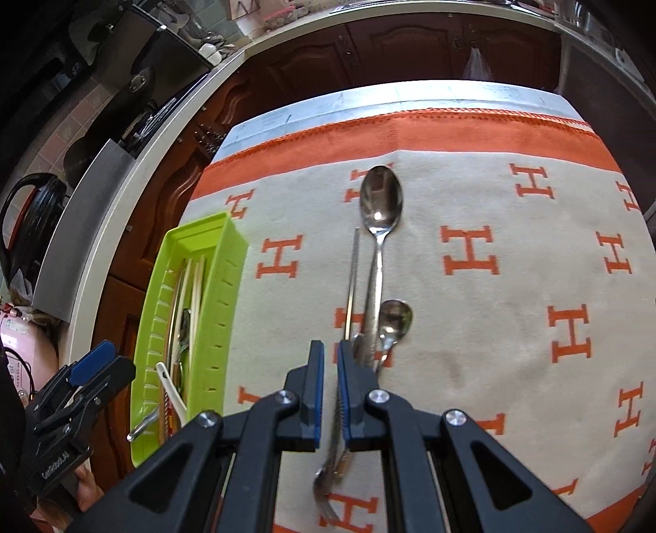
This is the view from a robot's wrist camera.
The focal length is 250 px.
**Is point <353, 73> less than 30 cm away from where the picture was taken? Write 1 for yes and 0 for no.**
0

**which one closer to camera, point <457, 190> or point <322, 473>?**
point <322, 473>

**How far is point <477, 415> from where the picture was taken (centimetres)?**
approximately 13.4 cm

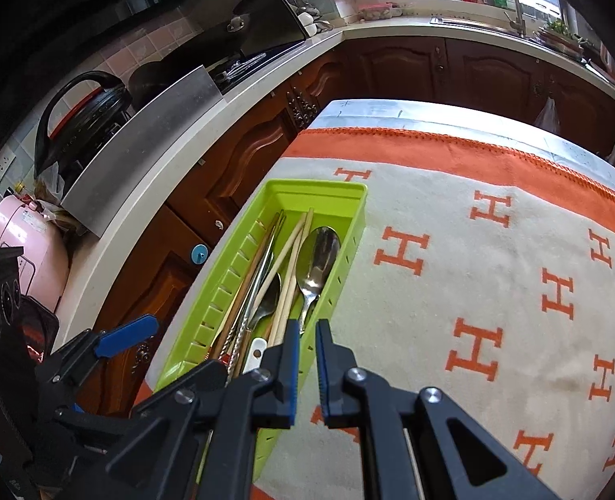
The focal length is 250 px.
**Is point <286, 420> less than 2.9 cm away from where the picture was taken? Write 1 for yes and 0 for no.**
0

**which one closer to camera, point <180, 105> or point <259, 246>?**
point <259, 246>

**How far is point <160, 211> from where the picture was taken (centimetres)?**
approximately 33.3 cm

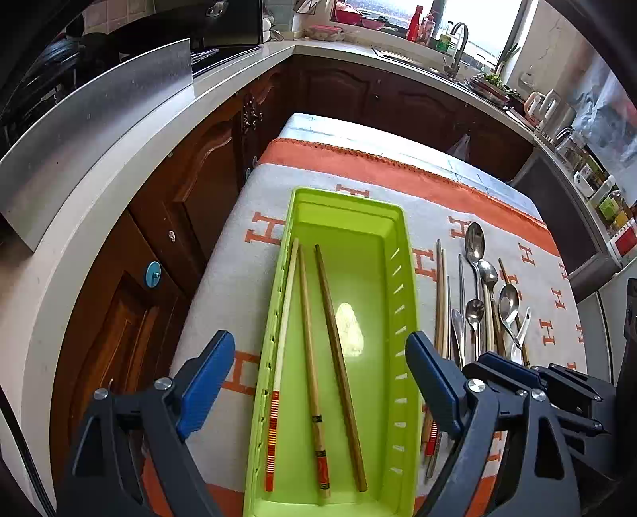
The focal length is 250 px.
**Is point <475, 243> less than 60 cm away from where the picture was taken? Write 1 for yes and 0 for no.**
1

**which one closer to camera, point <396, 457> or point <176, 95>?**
point <396, 457>

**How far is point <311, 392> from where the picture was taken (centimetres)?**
approximately 18.3 cm

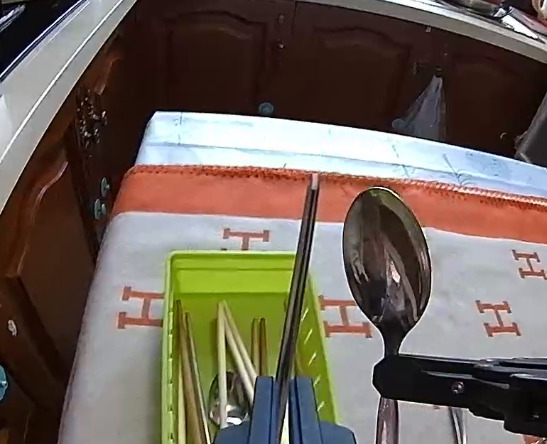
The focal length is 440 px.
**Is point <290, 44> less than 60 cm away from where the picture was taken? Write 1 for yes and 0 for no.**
0

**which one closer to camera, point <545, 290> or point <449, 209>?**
point <545, 290>

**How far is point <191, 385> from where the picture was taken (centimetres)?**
approximately 30.3 cm

